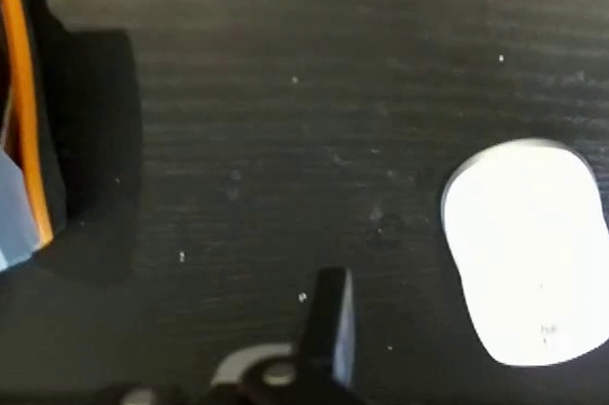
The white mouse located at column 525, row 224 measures 6.1 cm across.
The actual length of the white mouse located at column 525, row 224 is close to 9.3 cm.
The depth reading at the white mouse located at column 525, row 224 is 30.4 cm.
